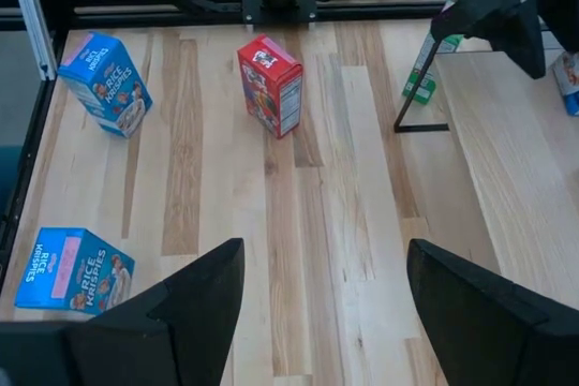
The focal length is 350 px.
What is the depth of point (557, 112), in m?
0.36
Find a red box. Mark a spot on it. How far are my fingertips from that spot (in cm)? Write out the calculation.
Where the fingertips would meet: pixel (329, 254), depth ≈ 10.9 cm
Red box: pixel (271, 70), depth ≈ 40.8 cm
Ahead = object depth − fingertip depth = 40.8 − 10.9 = 29.9 cm
Right of the fingertips ≈ -3.8 cm
Down from the fingertips ≈ -16.6 cm
Straight-line distance = √(ahead² + right² + down²) = √(29.9² + (-3.8)² + (-16.6)²) = 34.4 cm
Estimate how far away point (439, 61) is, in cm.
38.5
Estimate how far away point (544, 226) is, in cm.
30.9
